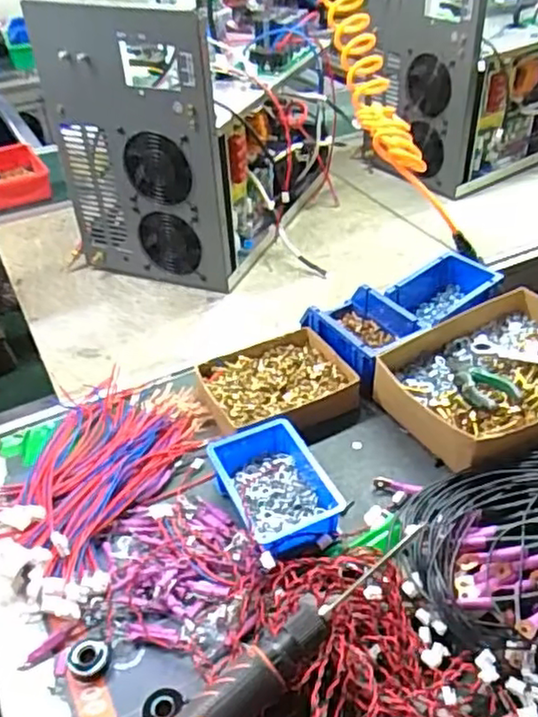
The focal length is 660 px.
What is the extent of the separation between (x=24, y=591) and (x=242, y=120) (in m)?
0.694

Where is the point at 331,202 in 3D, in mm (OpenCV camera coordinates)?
(124, -306, 1299)

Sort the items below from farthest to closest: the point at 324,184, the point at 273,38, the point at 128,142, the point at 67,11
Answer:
the point at 324,184, the point at 273,38, the point at 128,142, the point at 67,11

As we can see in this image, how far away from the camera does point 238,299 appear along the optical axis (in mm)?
1053

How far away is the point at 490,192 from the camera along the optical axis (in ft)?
4.407

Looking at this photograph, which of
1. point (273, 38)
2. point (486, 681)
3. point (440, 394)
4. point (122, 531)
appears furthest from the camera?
point (273, 38)

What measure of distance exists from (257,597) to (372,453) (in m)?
0.232

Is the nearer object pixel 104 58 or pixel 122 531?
pixel 122 531

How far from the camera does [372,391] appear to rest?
31.47 inches

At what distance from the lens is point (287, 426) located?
0.733 metres

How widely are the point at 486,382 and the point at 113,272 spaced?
667mm

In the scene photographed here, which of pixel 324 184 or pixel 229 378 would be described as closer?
pixel 229 378

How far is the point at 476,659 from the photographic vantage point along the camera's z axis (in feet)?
1.717

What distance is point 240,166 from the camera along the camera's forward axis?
3.457 ft

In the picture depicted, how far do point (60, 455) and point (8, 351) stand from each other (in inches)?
54.04

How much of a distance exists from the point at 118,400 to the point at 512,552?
0.504 meters

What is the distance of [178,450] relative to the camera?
75.4cm

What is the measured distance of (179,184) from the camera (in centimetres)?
97.6

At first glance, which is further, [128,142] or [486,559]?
[128,142]

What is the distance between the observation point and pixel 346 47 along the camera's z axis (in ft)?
3.458

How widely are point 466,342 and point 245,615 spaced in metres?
0.451

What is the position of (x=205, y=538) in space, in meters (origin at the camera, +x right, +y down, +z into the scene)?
(-0.063, 0.180, 0.652)

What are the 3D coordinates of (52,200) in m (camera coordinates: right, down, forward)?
(-0.422, -0.308, 1.329)
